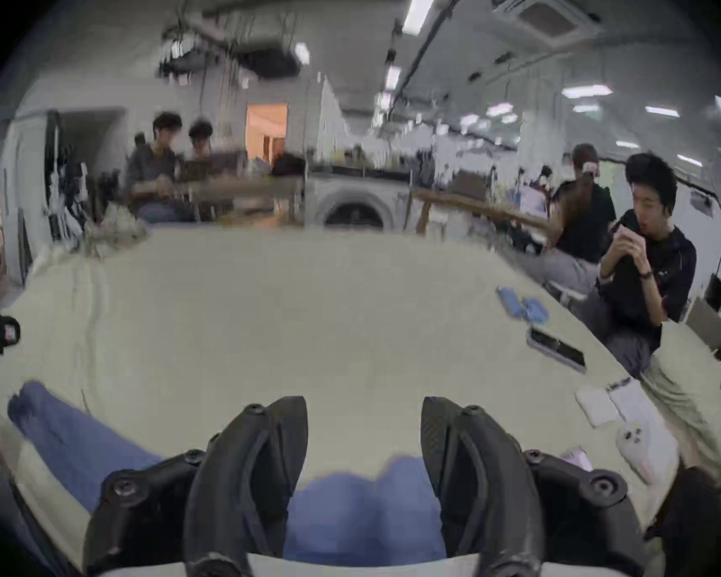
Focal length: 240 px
**Is the surface at column 520, row 388 farther from the camera than the surface at column 373, row 177, or is it the other way around?**
surface at column 373, row 177

**what is distance of the surface at column 363, row 269 to the camera
In feet, please. Number only.**
2.0

**Based on this photo, what's the distance between the surface at column 384, row 189 and the surface at column 207, row 271 (feet)? Number only.**
3.3

**Which is nearer to us in this shot, the surface at column 384, row 189 or the surface at column 321, row 96?**
surface at column 384, row 189

